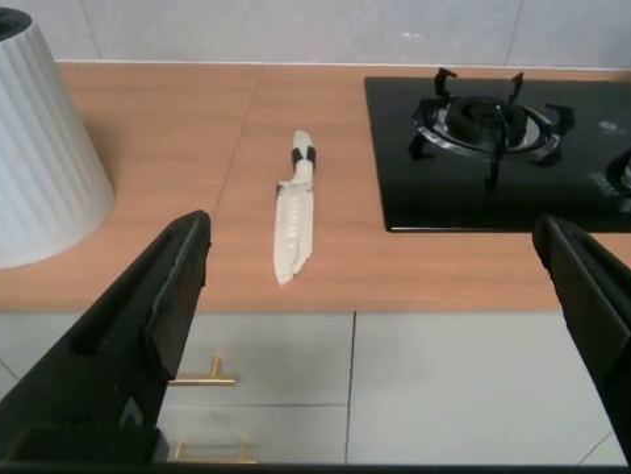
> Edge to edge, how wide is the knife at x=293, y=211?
About 0.040 m.
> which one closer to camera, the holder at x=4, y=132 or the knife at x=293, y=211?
The holder.
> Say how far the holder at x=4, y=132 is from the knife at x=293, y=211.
About 0.255 m.
